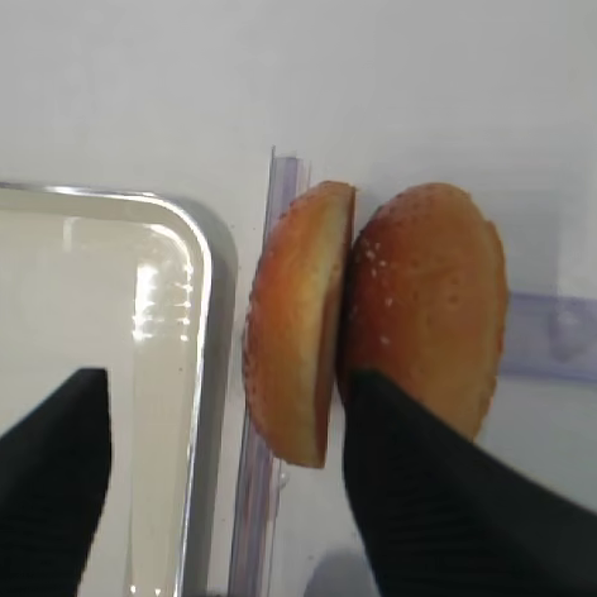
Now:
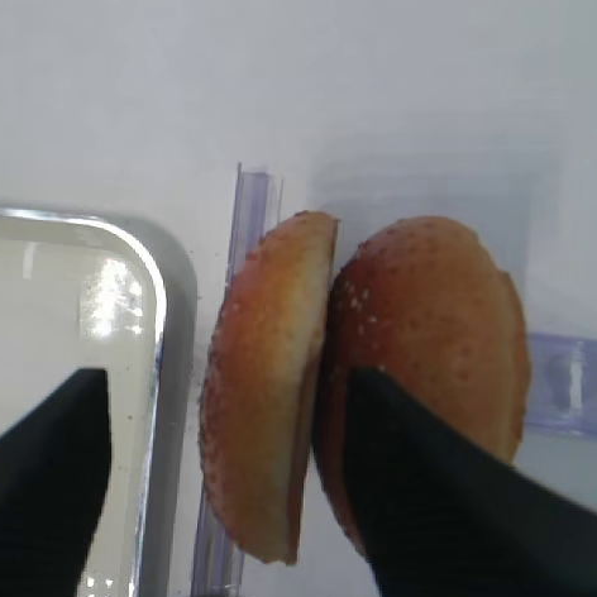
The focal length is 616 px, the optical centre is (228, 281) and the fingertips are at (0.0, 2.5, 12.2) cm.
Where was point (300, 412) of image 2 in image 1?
[324, 327]
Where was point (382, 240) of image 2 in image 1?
[393, 203]
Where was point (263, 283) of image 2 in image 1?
[293, 233]
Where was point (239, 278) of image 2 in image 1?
[273, 233]
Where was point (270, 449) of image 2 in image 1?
[299, 358]
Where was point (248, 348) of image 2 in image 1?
[281, 281]
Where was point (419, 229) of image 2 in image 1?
[421, 191]
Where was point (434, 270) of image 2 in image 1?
[431, 220]
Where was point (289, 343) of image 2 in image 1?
[313, 275]
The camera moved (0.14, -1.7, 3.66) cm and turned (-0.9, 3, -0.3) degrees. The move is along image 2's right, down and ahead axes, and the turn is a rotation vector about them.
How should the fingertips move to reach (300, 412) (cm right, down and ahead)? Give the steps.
In image 1: (324, 327)
Lens distortion: small
Without the rotation = (324, 327) rotated by (0.9, -3, 0.3) degrees = (291, 317)
Parallax in y = 317 - 412 = -95 px
Pixels from centre = 317 - 281 = 36 px
Depth = (focal length * move down - pixels from centre * move ahead) / parallax = (616 * (-1.7) - 36 * 3.66) / (-95) = (-1047.2 - 131.76) / (-95) = -1178.96 / (-95) = 12.4 cm
Right of the camera = (x - centre x) * depth / focal length = (300 - 228) * 12.4 / 616 = 1.4 cm
Down from the camera = (y - centre y) * depth / focal length = (412 - 281) * 12.4 / 616 = 2.6 cm
Offset = (right, down, depth) - fingertips = (1.4, 2.6, 12.4) - (0.0, 2.5, 12.2) = (1.4, 0.1, 0.2) cm
Between the fingers? yes
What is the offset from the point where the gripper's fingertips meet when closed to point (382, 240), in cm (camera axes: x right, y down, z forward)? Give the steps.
In image 1: (393, 203)
Lens distortion: small
Without the rotation = (393, 203) rotated by (0.9, -3, 0.3) degrees = (360, 195)
Parallax in y = 195 - 240 = -45 px
Pixels from centre = 195 - 281 = -86 px
Depth = (focal length * move down - pixels from centre * move ahead) / parallax = (616 * (-1.7) - (-86) * 3.66) / (-45) = (-1047.2 - (-314.76)) / (-45) = -732.44 / (-45) = 16.3 cm
Right of the camera = (x - centre x) * depth / focal length = (382 - 228) * 16.3 / 616 = 4.1 cm
Down from the camera = (y - centre y) * depth / focal length = (240 - 281) * 16.3 / 616 = -1.1 cm
Offset = (right, down, depth) - fingertips = (4.1, -1.1, 16.3) - (0.0, 2.5, 12.2) = (4.1, -3.6, 4.1) cm
Between the fingers? no
